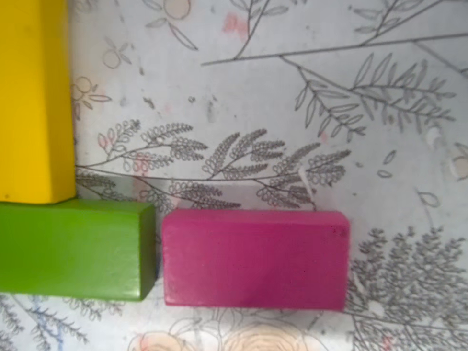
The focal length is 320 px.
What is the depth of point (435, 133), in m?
0.11
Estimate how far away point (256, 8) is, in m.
0.10
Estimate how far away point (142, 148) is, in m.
0.11
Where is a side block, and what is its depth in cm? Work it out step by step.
Pixel: (254, 258)
Endpoints: (162, 255), (349, 261)
Size in pixels = sqrt((349 - 162)^2 + (261 - 255)^2) = 187 px
Real size: about 6.0 cm
Depth = focal length * real size / size in pixels = 320 * 6.0 / 187 = 10.3 cm
